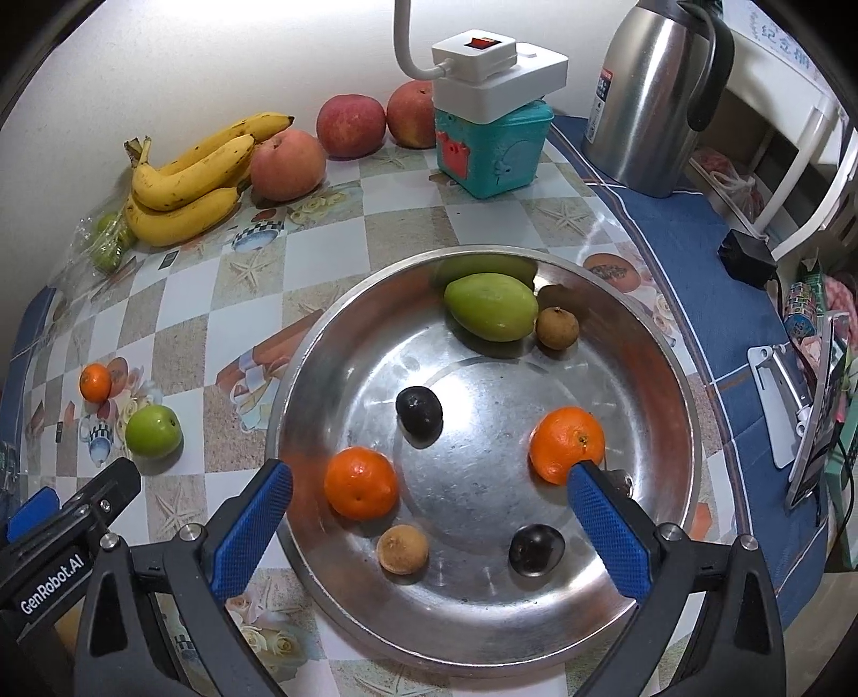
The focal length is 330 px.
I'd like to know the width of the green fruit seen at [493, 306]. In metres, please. 0.052 m
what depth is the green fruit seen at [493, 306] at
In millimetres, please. 175 mm
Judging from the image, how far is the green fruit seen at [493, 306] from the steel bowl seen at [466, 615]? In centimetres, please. 17.0 cm
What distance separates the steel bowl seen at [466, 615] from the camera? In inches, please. 5.4 in
